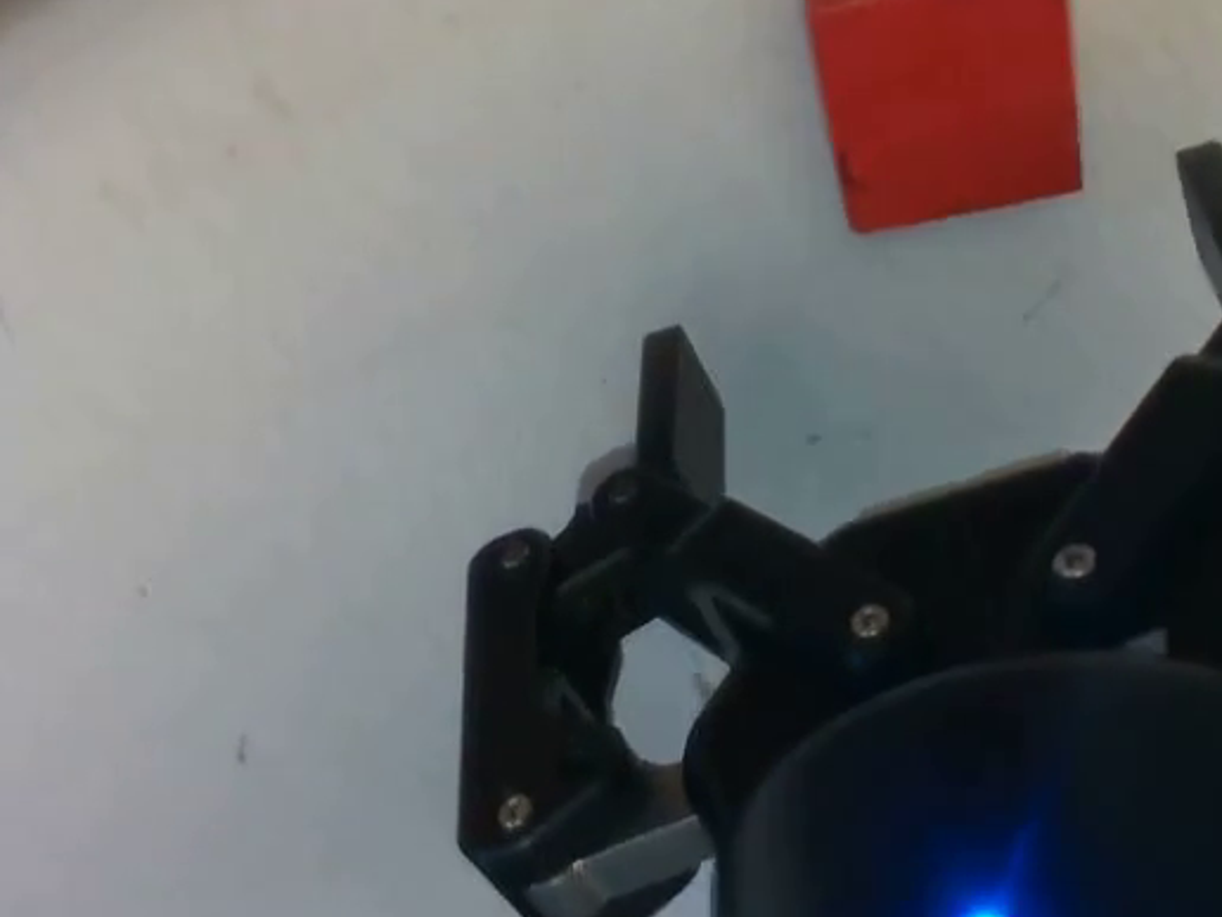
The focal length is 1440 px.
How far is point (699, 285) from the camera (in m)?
0.359
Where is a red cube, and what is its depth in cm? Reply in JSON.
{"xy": [943, 50], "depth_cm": 26.3}
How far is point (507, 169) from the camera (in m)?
0.337
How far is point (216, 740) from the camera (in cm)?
47.1
